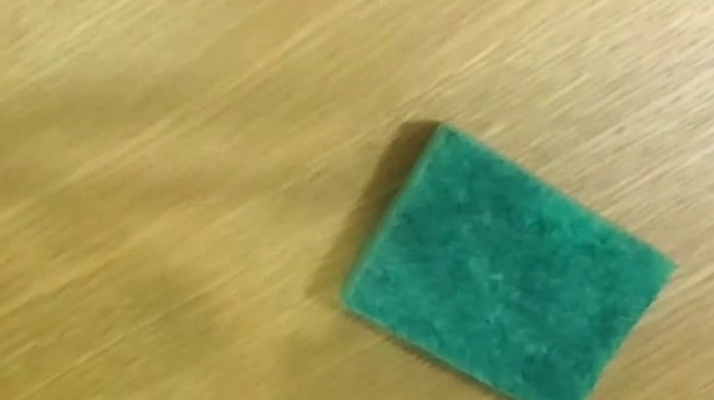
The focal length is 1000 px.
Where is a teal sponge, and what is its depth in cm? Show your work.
Location: (503, 279)
Endpoints: (388, 210), (617, 348)
Size in pixels = √((617 − 388)² + (348 − 210)²) = 267 px
Real size ≈ 8.3 cm
Distance = focal length × real size / size in pixels = 1000 × 8.3 / 267 = 31.1 cm
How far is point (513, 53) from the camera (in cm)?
29.8
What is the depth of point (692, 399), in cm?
33.3
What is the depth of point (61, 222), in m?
0.307
